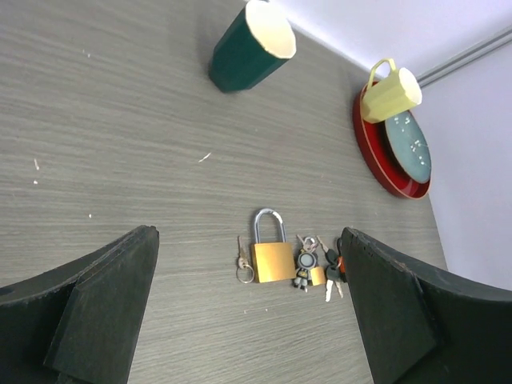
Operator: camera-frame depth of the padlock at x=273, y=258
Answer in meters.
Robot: 0.414 m
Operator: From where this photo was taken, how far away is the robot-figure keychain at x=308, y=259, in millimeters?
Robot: 450 mm
